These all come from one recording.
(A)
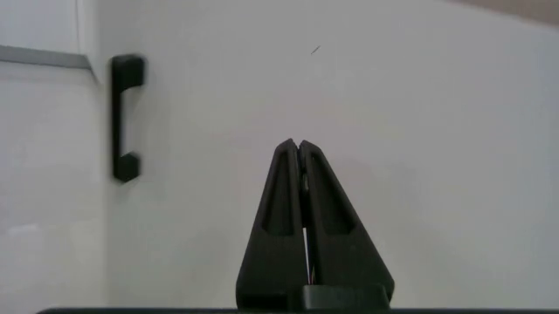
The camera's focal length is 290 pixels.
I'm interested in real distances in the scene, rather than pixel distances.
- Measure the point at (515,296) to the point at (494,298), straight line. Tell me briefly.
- That's roughly 1.3 centimetres.
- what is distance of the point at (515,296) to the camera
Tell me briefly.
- I'd estimate 20.2 centimetres.
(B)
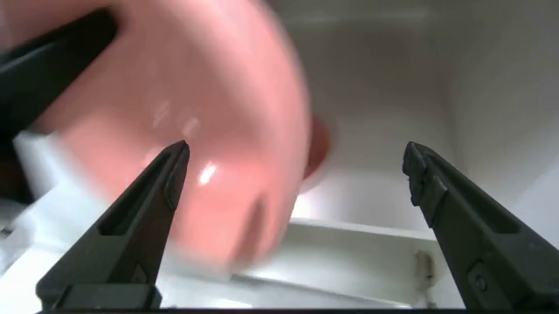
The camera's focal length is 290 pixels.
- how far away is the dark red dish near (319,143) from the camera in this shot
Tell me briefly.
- Approximately 38.7 centimetres.
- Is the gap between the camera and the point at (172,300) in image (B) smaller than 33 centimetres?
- no
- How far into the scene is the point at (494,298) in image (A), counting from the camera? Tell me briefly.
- I'd estimate 21.0 centimetres.
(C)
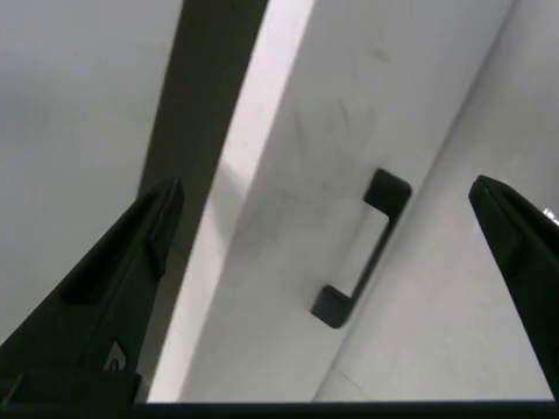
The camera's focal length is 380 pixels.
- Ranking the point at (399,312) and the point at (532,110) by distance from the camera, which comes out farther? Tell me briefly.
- I'd go with the point at (399,312).
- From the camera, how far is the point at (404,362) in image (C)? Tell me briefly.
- Looks like 62.6 centimetres.
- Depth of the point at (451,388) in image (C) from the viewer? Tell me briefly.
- Estimated at 58.5 centimetres.
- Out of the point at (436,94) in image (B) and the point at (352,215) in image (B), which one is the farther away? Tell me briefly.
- The point at (436,94) in image (B), by depth.
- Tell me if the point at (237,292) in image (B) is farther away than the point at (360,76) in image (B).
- yes
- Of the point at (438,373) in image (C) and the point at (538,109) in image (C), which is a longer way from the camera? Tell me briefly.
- The point at (438,373) in image (C) lies farther out.
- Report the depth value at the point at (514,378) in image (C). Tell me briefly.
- 53.1 centimetres.
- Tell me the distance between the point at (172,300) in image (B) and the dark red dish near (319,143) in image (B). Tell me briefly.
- Around 55.8 centimetres, point to point.
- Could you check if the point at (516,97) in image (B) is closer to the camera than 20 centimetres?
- no
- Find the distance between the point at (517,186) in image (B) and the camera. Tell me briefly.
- Around 23.3 centimetres.
